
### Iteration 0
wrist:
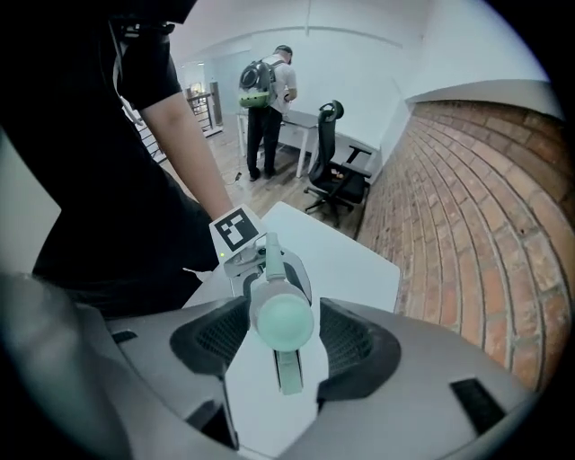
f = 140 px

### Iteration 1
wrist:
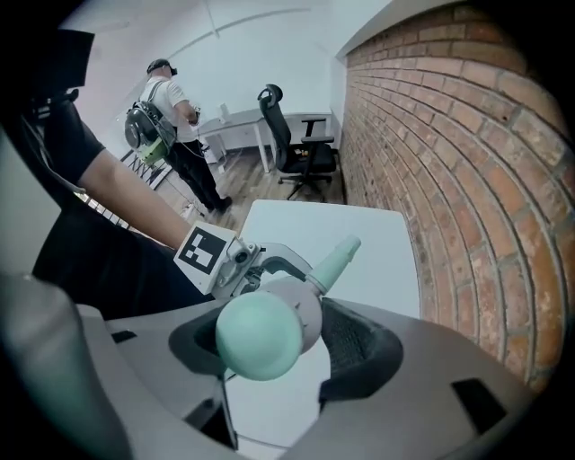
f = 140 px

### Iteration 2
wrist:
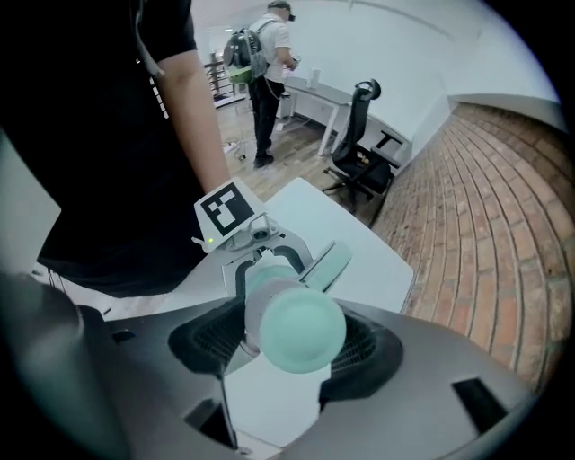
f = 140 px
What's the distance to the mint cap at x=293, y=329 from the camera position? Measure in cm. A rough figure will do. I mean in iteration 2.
Roughly 5 cm from the viewpoint.
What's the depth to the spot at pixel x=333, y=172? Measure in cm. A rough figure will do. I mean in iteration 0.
It's roughly 132 cm from the lens.
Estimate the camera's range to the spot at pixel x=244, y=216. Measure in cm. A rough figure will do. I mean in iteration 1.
Depth: 149 cm.
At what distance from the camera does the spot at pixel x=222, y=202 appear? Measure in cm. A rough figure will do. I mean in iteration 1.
Approximately 158 cm.
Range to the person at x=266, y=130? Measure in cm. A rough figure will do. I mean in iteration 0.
The person at x=266, y=130 sits about 133 cm away.
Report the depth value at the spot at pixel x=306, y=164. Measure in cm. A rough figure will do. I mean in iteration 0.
212 cm or so.
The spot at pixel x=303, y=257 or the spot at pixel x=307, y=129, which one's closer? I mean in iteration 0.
That's the spot at pixel x=303, y=257.
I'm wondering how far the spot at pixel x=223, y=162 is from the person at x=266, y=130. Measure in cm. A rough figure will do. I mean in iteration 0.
My estimate is 110 cm.
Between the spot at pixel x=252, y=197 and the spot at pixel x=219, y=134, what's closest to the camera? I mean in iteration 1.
Going with the spot at pixel x=252, y=197.
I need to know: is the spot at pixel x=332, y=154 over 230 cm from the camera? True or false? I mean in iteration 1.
False
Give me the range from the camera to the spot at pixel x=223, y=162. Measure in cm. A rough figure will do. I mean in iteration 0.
I'd estimate 204 cm.
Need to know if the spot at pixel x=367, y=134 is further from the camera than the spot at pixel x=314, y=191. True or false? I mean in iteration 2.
True
